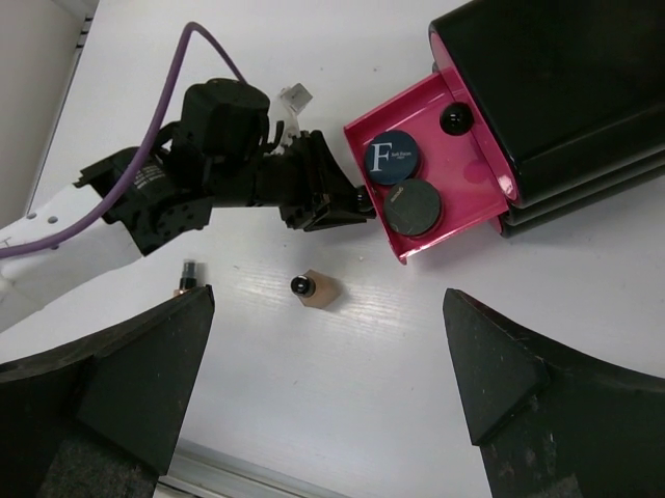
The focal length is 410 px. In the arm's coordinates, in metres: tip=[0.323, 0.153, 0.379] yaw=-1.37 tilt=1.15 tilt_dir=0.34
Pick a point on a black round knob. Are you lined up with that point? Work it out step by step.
Black round knob: at (455, 121)
Going straight down, the gripper lands at: (426, 335)
Offset right in the image: about 0.051 m
Offset up in the image: about 0.180 m
Image right, in the arm's axes = (cos(yaw), sin(yaw)) = (cos(-1.37), sin(-1.37)) = (0.199, -0.980)
Image up, in the arm's axes = (-sin(yaw), cos(yaw)) = (0.980, 0.199)
Move = offset right * image right + offset up * image up = 0.051 * (0.199, -0.980) + 0.180 * (0.980, 0.199) = (0.187, -0.014) m
New position = tip + move = (0.323, 0.153) + (0.187, -0.014) = (0.510, 0.139) m
Distance to move = sqrt(0.187^2 + (-0.014)^2) = 0.188 m
Lined up (within 0.02 m)? 0.188 >= 0.02, so no
